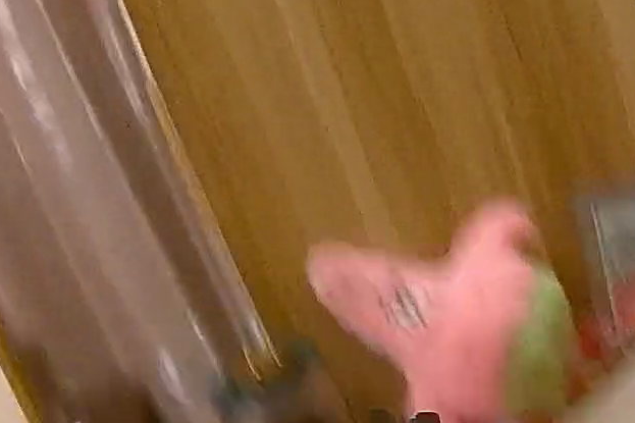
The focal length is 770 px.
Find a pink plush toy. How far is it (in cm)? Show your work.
Location: (478, 331)
Edge pixels: (388, 358), (559, 284)
Apparent size = sqrt((559 - 388)**2 + (358 - 284)**2) = 186 px
Real size ~ 17.2 cm
Distance = focal length * real size / apparent size = 770 * 17.2 / 186 = 71.2 cm
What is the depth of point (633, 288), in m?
0.703
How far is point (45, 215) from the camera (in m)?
1.446
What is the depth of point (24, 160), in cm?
141.1
